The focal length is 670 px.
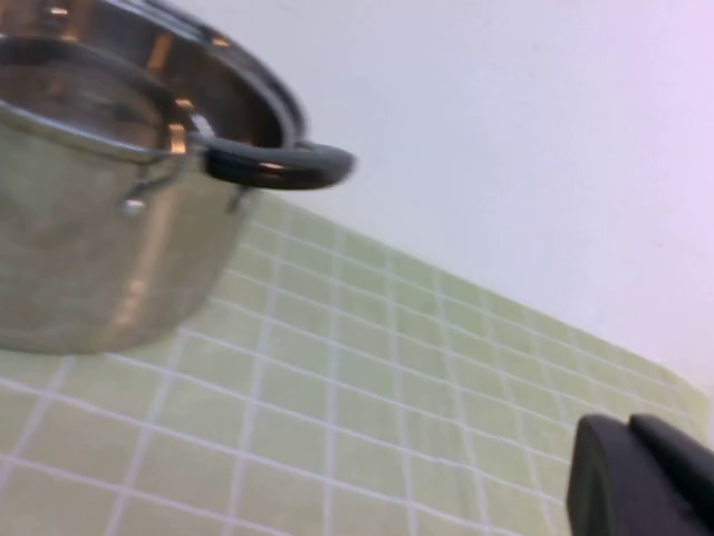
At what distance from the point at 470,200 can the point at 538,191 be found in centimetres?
5.5

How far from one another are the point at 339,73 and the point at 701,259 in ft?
1.14

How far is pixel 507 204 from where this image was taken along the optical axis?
1.840 feet

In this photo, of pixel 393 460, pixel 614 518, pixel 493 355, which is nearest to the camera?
pixel 614 518

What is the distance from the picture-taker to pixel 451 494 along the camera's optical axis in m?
0.38

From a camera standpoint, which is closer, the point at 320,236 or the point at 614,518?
the point at 614,518

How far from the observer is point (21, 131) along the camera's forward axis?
9.95 inches

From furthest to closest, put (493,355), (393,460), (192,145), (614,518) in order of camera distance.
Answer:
1. (493,355)
2. (393,460)
3. (192,145)
4. (614,518)

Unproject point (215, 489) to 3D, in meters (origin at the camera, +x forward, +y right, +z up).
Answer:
(0.310, -0.063, -0.094)

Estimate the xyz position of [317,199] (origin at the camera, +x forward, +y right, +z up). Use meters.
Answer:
(0.563, -0.031, 0.070)

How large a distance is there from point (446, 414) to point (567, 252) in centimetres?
22.3

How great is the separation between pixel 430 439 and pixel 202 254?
17.7 centimetres

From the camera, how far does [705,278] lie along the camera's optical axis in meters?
0.60

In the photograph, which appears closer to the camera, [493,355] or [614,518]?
[614,518]

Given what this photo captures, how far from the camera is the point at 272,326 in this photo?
42.7 cm

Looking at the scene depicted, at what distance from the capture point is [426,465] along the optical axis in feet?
1.28

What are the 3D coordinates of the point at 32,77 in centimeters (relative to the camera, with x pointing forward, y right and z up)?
(40.7, -19.2, 12.2)

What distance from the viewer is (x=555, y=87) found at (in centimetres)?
50.6

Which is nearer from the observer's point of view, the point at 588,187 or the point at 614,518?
the point at 614,518

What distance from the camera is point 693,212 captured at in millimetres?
563

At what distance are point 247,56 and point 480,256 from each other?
271 mm

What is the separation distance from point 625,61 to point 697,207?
0.14 meters

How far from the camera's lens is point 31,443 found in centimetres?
28.7
